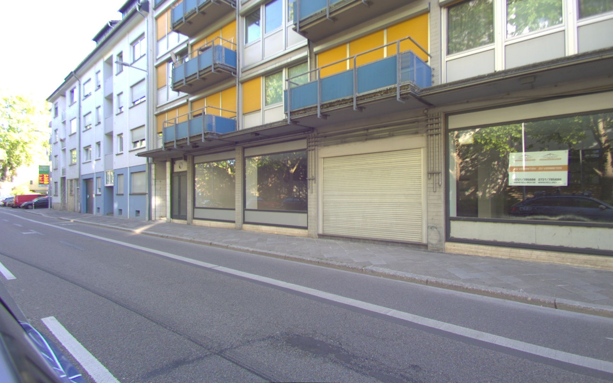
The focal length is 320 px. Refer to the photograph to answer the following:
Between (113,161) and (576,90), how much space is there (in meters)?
25.5

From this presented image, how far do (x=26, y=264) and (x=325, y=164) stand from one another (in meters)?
8.08

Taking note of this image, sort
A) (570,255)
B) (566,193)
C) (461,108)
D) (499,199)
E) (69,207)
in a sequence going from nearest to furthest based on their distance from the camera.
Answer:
(570,255) < (461,108) < (499,199) < (566,193) < (69,207)

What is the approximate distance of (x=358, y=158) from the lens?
9521 millimetres

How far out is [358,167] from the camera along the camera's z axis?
9.49m

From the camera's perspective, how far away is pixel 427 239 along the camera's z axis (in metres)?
8.11

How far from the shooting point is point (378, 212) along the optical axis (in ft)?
29.7

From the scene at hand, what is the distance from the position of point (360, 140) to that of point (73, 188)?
31.8 m

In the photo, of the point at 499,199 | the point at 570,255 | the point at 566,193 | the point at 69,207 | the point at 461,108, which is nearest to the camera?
the point at 570,255

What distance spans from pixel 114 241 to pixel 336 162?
28.1 feet

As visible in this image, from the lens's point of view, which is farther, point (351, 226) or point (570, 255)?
point (351, 226)

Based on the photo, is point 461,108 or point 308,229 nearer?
point 461,108

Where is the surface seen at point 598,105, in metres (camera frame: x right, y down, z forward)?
(5.62, -1.55, 6.03)

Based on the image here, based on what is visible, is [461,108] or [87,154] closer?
[461,108]

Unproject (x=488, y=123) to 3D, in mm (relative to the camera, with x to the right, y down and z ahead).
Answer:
(4247, -1468, 7222)

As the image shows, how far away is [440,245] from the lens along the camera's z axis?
782 centimetres

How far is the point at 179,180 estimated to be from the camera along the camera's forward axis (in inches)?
656

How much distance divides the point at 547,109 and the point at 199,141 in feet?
36.5

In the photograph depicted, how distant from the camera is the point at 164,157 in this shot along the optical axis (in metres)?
17.6

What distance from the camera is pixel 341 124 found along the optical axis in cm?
978

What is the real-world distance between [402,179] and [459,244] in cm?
211

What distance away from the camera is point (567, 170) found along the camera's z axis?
20.8ft

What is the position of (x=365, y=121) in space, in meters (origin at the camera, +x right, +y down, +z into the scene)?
(1.86, -1.94, 9.28)
